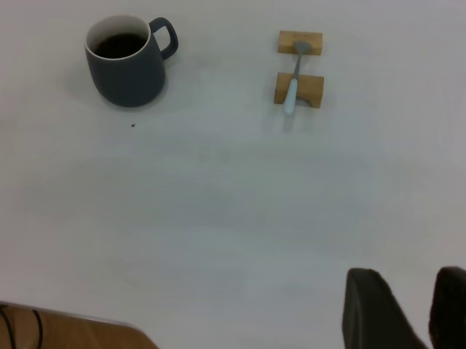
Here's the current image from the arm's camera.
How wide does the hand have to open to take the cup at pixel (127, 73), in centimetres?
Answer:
Around 9.8 centimetres, I'd say.
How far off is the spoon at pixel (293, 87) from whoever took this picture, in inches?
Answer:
Roughly 21.9 inches.
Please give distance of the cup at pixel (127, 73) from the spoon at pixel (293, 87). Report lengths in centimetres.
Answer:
20.4 centimetres or so.
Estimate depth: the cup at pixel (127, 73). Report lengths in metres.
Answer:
The cup at pixel (127, 73) sits about 0.536 metres away.
